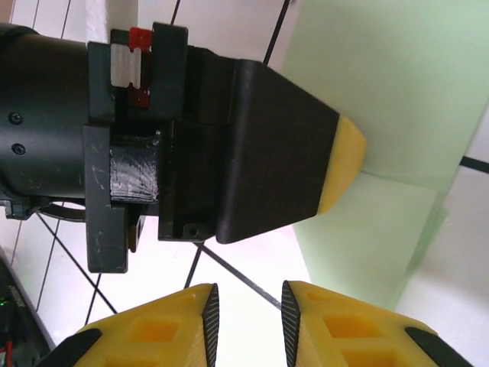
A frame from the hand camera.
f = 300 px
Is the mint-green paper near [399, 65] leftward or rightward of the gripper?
Right.
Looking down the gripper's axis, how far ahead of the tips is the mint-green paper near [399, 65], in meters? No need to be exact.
Around 0.08 m forward.
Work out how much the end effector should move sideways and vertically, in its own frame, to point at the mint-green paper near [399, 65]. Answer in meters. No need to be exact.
The gripper should go 0.07 m right and 0.06 m up.
